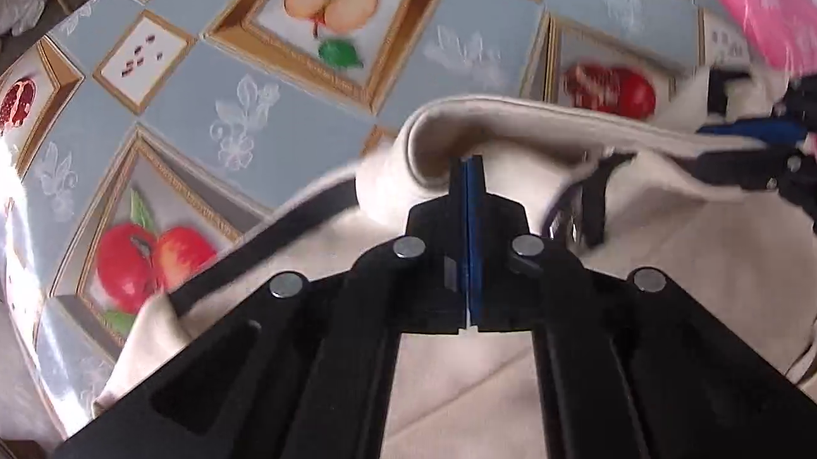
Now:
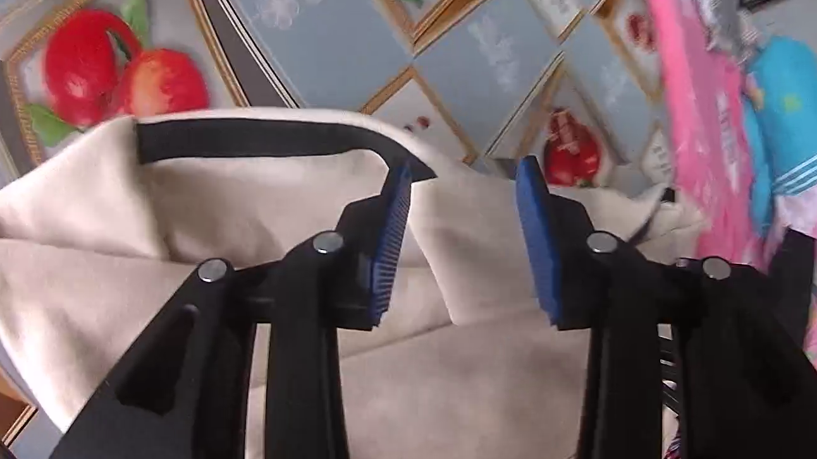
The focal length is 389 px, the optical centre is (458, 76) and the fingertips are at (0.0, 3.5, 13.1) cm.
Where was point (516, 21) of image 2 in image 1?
[477, 11]
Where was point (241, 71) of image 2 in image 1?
[229, 215]
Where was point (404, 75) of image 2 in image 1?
[372, 138]
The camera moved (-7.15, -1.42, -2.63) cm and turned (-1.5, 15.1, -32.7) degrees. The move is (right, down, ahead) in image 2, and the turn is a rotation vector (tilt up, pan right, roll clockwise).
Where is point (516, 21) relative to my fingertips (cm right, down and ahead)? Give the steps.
In image 1: (477, 11)
Lens distortion: small
Without the rotation = (477, 11) rotated by (1.5, -15.1, 32.7) degrees = (415, -8)
Parallax in x = 415 - 516 = -101 px
Pixels from centre = 415 - 458 = -43 px
Depth = (focal length * move right - pixels from centre * move ahead) / parallax = (389 * (-7.15) - (-43) * (-2.63)) / (-101) = (-2781.35 - 113.09) / (-101) = -2894.44 / (-101) = 28.7 cm
Right of the camera = (x - centre x) * depth / focal length = (516 - 458) * 28.7 / 389 = 4.3 cm
Down from the camera = (y - centre y) * depth / focal length = (21 - 76) * 28.7 / 389 = -4.1 cm
From the fingertips = (right, down, depth) - fingertips = (4.3, -4.1, 28.7) - (0.0, 3.5, 13.1) = (4.3, -7.6, 15.6) cm
Between the fingers? no
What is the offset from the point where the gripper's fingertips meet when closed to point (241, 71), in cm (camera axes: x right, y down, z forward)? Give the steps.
In image 1: (229, 215)
Lens distortion: too large to triangulate
Estimated depth ~ 14.4 cm
Right of the camera ~ -9.0 cm
Down from the camera ~ -0.2 cm
From the fingertips = (right, down, depth) - fingertips = (-9.0, -0.2, 14.4) - (0.0, 3.5, 13.1) = (-9.0, -3.7, 1.3) cm
Between the fingers? no
